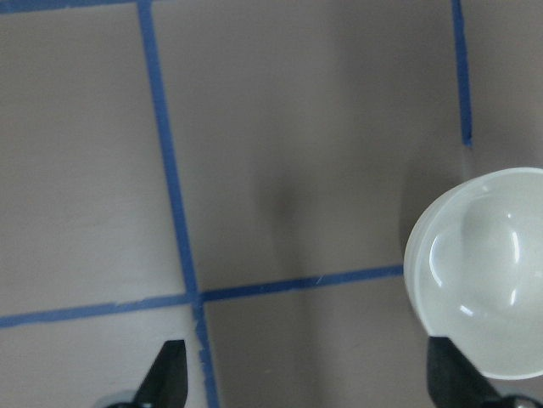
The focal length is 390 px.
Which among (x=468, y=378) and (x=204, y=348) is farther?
(x=204, y=348)

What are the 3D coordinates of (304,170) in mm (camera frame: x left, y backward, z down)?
(-25, -318, -28)

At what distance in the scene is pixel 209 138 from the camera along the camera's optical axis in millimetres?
309

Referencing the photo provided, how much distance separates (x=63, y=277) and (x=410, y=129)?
0.994 ft

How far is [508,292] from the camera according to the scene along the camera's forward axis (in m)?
0.336

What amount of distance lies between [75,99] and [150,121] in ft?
0.190

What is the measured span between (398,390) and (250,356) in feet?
0.442

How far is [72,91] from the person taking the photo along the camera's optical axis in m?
0.298

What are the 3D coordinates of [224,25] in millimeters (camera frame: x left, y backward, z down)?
(38, -301, -137)

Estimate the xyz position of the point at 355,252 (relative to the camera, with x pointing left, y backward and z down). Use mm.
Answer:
(-69, -328, 39)

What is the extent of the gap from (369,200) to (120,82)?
0.216 m

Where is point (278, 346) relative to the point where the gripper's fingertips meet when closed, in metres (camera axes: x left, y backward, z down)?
(0.008, -0.172, 0.061)

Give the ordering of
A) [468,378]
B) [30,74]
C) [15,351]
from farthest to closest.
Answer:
1. [15,351]
2. [30,74]
3. [468,378]

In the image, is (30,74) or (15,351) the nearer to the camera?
(30,74)

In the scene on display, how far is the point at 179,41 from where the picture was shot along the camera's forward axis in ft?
0.984

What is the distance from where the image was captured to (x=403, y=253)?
0.332 meters

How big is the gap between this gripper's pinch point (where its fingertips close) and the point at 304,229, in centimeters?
16.7

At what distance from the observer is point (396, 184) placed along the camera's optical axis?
32.5 centimetres

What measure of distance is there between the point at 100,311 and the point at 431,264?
0.274 meters

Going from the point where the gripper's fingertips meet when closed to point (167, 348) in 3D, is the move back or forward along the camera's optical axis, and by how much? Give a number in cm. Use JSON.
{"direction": "back", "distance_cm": 2.3}

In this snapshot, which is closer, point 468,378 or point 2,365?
point 468,378

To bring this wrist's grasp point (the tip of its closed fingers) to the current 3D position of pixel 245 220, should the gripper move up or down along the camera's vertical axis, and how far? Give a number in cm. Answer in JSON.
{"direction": "up", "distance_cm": 4.5}

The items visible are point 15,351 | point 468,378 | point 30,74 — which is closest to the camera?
point 468,378

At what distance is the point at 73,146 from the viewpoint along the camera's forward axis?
30.2cm

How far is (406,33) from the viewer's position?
0.312 metres

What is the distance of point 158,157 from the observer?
12.12 inches

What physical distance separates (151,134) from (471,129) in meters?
0.259
